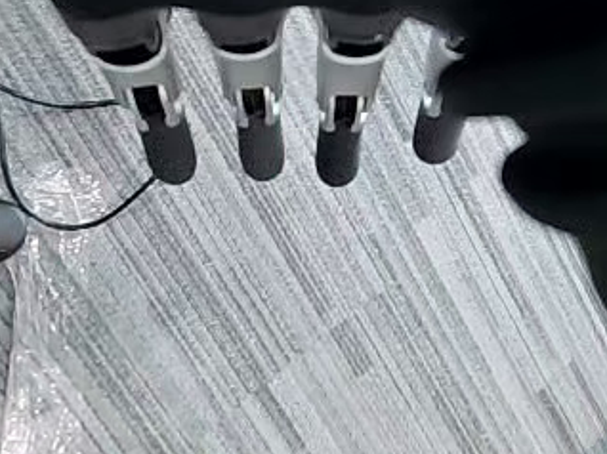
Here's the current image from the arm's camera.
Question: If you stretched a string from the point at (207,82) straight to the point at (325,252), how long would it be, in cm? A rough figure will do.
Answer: About 23 cm

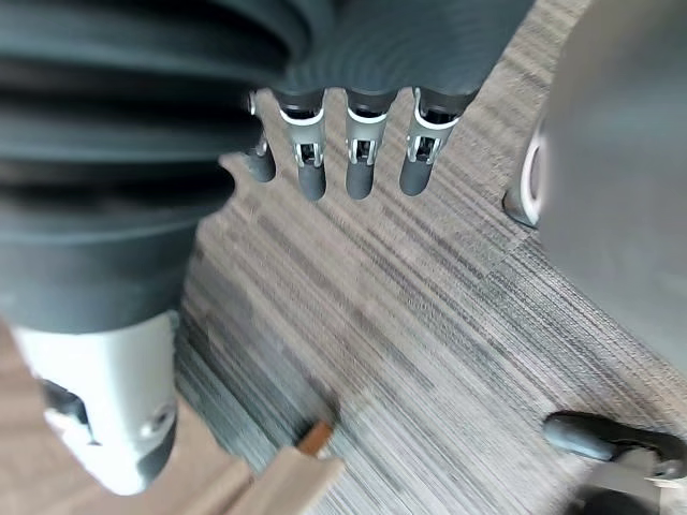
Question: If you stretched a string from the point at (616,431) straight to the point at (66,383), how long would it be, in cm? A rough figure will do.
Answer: About 71 cm

